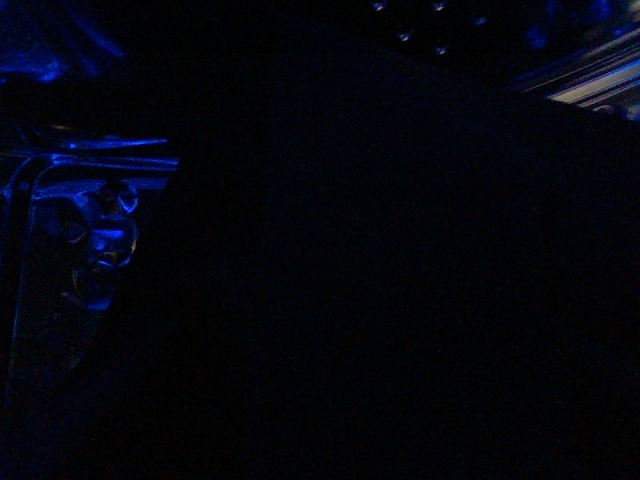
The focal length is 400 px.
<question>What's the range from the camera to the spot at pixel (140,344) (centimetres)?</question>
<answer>7.7</answer>
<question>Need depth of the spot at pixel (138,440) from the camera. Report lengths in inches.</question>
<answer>2.9</answer>
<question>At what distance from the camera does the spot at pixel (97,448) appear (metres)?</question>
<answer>0.062</answer>
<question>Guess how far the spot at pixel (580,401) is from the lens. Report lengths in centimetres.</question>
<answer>7.8</answer>
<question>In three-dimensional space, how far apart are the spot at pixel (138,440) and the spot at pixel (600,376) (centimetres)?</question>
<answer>8.6</answer>
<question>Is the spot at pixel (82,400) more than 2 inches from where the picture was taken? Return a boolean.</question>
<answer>True</answer>
